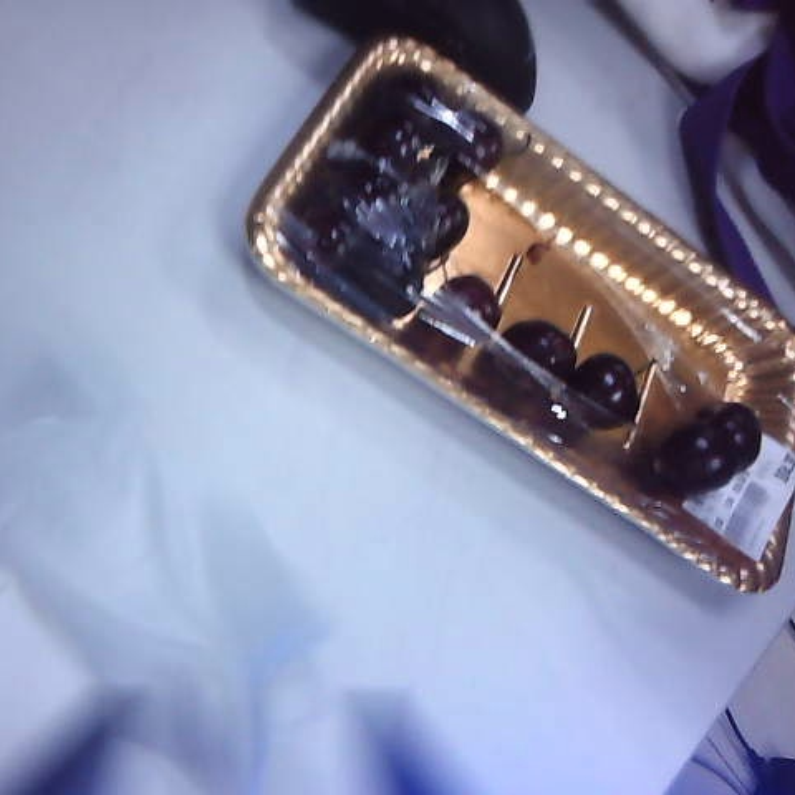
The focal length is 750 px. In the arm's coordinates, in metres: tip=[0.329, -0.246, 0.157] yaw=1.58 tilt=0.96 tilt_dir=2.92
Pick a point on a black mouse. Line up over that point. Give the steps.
Black mouse: pixel (486, 33)
Where the gripper would land: (134, 718)
Offset right in the image ≈ 0.105 m
Offset up in the image ≈ 0.258 m
Image right, in the arm's axes = (cos(yaw), sin(yaw)) = (cos(1.58), sin(1.58)) = (-0.009, 1.000)
Image up, in the arm's axes = (-sin(yaw), cos(yaw)) = (-1.000, -0.009)
Move = offset right * image right + offset up * image up = 0.105 * (-0.009, 1.000) + 0.258 * (-1.000, -0.009) = (-0.259, 0.103) m
Goal = tip + move = (0.329, -0.246) + (-0.259, 0.103) = (0.070, -0.143) m
Distance to move = sqrt((-0.259)^2 + 0.103^2) = 0.279 m
Lined up before the move (within 0.02 m)? 0.279 >= 0.02, so no
